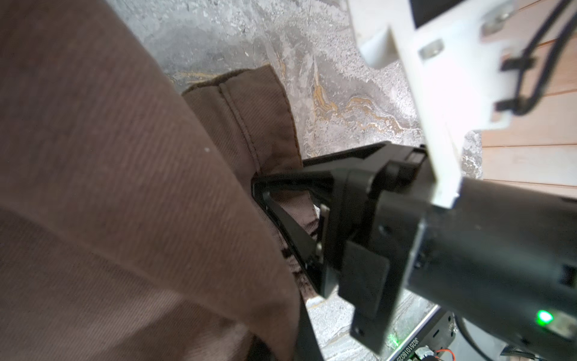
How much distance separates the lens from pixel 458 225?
7.5 cm

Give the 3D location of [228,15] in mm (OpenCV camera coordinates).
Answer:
(-37, -112, 141)

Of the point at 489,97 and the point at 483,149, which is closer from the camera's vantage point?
the point at 489,97

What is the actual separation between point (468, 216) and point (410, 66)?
0.182ft

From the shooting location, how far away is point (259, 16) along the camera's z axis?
149mm

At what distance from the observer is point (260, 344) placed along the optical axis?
64mm

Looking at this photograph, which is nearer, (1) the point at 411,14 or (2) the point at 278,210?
(1) the point at 411,14

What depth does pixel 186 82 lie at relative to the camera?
0.14 metres

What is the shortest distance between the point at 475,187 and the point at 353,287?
6.2cm

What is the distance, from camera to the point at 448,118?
7.6 cm

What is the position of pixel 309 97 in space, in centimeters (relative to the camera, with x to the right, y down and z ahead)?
(2.3, -7.2, 17.6)

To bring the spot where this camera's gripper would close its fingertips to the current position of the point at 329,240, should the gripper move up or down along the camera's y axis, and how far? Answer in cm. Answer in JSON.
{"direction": "up", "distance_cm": 2.8}

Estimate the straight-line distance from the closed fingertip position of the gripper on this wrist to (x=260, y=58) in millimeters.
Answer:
155

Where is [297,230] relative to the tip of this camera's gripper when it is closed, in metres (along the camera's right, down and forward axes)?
(0.010, -0.026, 0.029)

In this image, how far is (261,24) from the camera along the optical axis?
15.1 cm

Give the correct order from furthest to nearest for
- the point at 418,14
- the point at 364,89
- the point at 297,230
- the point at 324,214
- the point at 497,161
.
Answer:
the point at 497,161
the point at 364,89
the point at 297,230
the point at 324,214
the point at 418,14

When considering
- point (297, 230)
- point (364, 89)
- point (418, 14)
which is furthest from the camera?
point (364, 89)

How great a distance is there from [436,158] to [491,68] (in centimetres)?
3.4

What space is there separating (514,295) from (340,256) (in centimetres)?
5.6

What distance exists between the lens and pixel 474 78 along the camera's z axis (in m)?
0.07

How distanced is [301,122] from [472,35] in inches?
4.67

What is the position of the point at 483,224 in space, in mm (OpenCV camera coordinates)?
(73, 13, 73)

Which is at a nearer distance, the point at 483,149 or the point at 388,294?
the point at 388,294

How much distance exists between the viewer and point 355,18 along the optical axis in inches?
3.02

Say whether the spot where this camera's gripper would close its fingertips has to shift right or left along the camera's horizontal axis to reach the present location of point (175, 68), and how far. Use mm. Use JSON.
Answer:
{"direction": "left", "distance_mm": 69}

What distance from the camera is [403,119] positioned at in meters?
0.23

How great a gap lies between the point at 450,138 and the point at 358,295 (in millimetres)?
63
